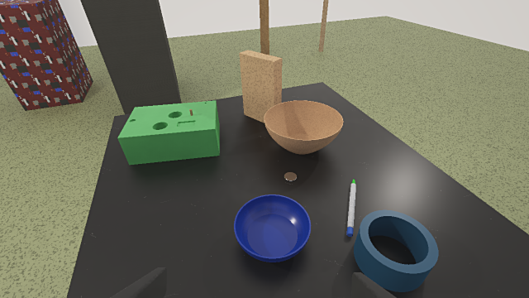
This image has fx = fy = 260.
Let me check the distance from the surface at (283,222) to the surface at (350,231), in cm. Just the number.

10.7

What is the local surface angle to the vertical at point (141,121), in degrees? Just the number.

90

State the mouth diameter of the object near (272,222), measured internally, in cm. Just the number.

11.2

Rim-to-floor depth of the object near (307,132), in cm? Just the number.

6.8

